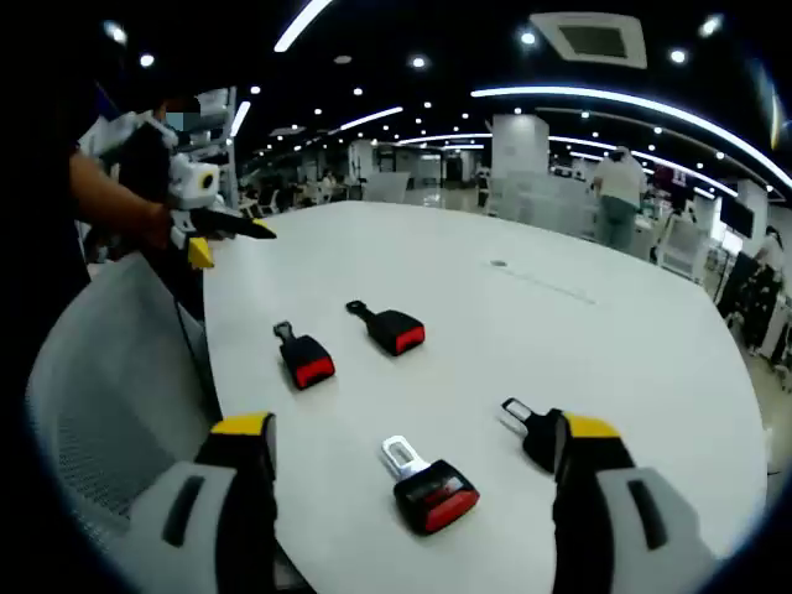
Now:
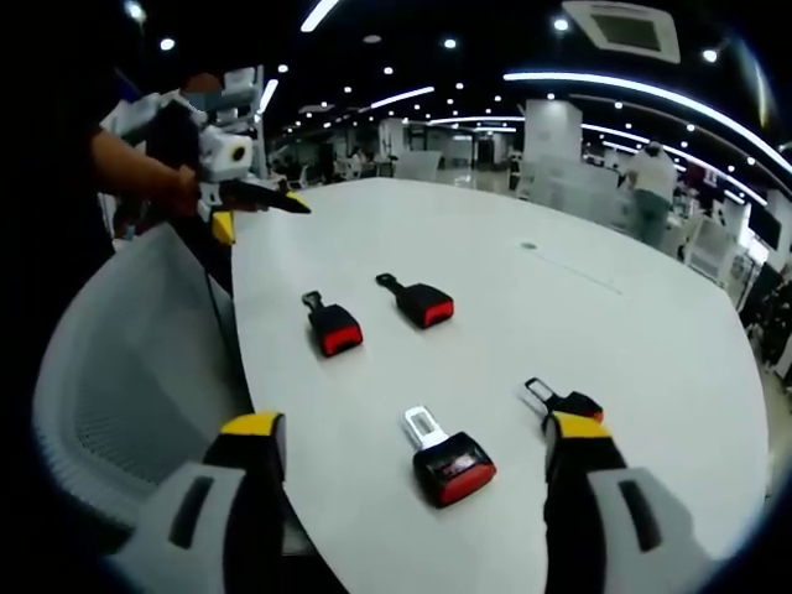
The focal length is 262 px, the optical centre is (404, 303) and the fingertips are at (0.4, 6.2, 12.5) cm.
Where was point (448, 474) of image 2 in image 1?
[430, 502]
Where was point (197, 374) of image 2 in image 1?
[172, 405]
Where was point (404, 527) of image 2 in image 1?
[390, 556]
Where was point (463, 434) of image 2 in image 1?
[442, 462]
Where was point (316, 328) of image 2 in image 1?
[287, 361]
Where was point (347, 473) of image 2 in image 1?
[329, 505]
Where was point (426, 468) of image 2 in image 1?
[407, 498]
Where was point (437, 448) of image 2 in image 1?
[417, 477]
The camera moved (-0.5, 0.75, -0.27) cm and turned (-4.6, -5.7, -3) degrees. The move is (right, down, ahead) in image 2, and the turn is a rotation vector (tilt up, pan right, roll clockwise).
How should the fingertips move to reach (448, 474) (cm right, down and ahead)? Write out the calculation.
Same point in image 1: (430, 502)
Lens distortion: too large to triangulate
Estimated depth ≈ 14.4 cm
Right of the camera ≈ 2.9 cm
Down from the camera ≈ 11.2 cm
Offset = (right, down, depth) - fingertips = (2.9, 11.2, 14.4) - (0.4, 6.2, 12.5) = (2.5, 5.0, 1.9) cm
Would closing now pinch that exact spot? no
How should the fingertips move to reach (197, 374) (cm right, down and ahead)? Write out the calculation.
Same point in image 1: (172, 405)
Lens distortion: too large to triangulate
Estimated depth ≈ 20.4 cm
Right of the camera ≈ -21.8 cm
Down from the camera ≈ 7.4 cm
Offset = (right, down, depth) - fingertips = (-21.8, 7.4, 20.4) - (0.4, 6.2, 12.5) = (-22.2, 1.2, 7.9) cm
Would closing now pinch that exact spot? no
